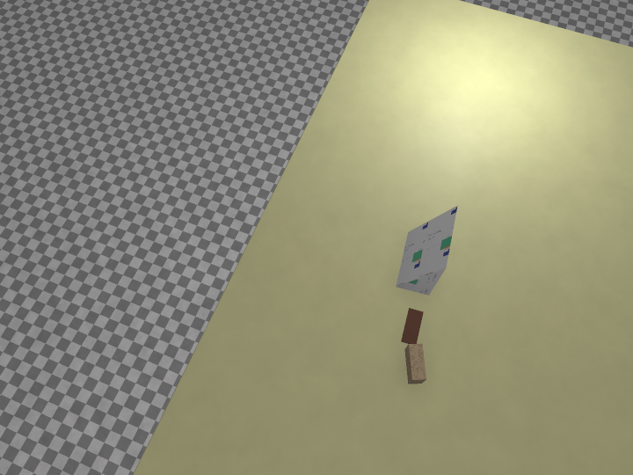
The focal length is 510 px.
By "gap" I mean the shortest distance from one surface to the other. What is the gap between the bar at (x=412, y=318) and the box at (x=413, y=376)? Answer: 0.7 cm
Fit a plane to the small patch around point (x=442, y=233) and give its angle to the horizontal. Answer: 66 degrees
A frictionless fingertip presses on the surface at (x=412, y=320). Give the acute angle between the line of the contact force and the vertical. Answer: 0 degrees
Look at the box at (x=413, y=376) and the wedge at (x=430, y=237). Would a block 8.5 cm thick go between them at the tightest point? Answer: yep
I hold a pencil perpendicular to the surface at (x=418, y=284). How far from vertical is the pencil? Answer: 90 degrees
